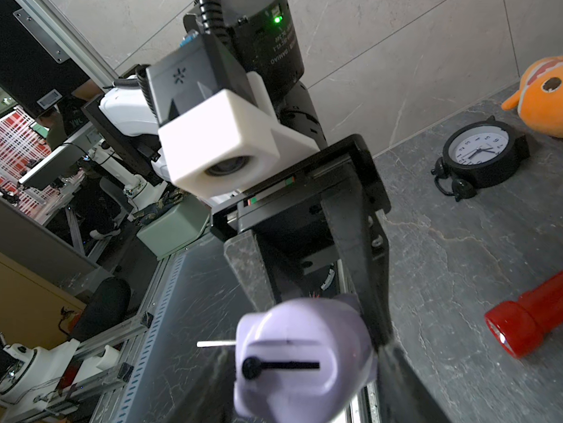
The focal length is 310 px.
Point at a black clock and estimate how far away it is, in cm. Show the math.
Position in the image: (486, 149)
Endpoints: (464, 127), (492, 185)
Apparent span = sqrt((492 - 464)^2 + (185 - 127)^2) = 64 px
Physical span: about 10.7 cm
Depth = focal length * physical span / apparent span = 310 * 10.7 / 64 = 51.8 cm
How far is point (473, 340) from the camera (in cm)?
35.7
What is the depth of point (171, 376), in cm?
57.5
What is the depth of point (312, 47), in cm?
64.2
